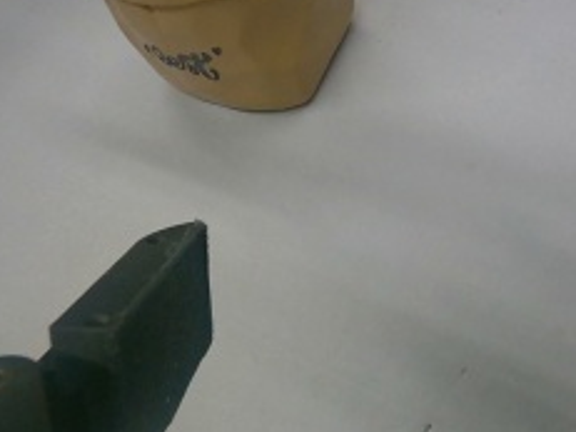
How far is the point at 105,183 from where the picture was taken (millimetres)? The camera is 226 mm from the point at 105,183.
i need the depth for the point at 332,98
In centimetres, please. It's about 20.1 cm away.
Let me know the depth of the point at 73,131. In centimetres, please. It's roughly 24.7 cm from the lens.
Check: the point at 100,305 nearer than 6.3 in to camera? Yep.
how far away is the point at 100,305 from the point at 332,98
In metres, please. The distance is about 0.146 m.
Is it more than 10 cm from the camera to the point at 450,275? Yep.
